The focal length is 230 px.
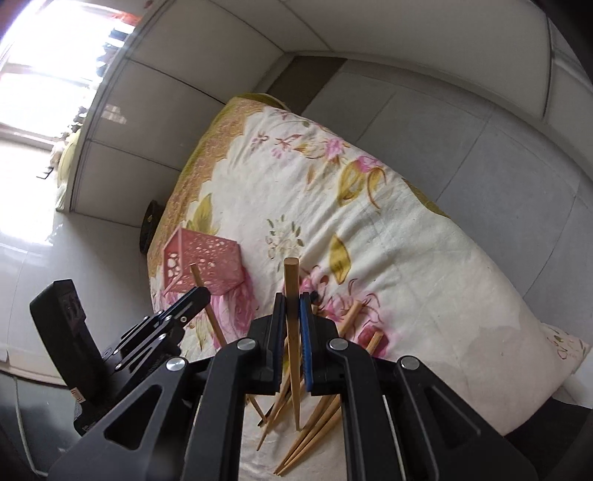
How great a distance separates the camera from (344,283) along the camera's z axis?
21.7cm

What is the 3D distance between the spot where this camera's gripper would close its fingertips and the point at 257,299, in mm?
180

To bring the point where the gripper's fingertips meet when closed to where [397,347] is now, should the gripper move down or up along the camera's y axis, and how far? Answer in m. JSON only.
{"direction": "down", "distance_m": 0.053}

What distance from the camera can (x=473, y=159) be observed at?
378 millimetres

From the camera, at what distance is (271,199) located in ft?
1.04

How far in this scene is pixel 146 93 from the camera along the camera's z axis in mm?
675

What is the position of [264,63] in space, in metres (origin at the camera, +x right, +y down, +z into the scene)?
(-0.139, -0.892, 0.854)

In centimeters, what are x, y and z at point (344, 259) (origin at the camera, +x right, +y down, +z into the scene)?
(5.2, 1.5, 22.2)

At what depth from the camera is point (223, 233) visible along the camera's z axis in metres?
0.39

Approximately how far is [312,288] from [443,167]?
44.7 cm

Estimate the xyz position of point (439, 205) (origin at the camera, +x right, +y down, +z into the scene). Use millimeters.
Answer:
(330, -90, 434)

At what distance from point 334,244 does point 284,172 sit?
0.14m

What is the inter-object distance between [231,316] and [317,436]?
21.5cm

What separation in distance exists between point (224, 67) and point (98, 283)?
1.09 metres

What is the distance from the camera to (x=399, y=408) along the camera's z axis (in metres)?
0.05

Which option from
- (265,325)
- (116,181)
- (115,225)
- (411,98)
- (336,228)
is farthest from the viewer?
(115,225)

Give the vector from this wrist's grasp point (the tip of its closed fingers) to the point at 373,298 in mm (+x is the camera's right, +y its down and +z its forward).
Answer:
(73, 12, 65)

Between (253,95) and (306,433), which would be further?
(253,95)

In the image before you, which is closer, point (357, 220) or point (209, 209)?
point (357, 220)

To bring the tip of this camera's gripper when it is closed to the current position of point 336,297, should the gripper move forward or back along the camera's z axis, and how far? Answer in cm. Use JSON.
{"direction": "forward", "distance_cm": 9.1}

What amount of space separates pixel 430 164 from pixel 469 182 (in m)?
0.11

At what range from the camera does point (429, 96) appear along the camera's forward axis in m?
0.46

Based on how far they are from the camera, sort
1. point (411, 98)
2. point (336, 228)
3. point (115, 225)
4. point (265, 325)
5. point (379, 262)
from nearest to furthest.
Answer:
1. point (265, 325)
2. point (379, 262)
3. point (336, 228)
4. point (411, 98)
5. point (115, 225)

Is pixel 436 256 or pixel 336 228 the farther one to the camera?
pixel 336 228

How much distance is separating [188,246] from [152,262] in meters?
0.48

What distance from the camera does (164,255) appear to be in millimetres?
309

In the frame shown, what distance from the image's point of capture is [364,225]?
212mm
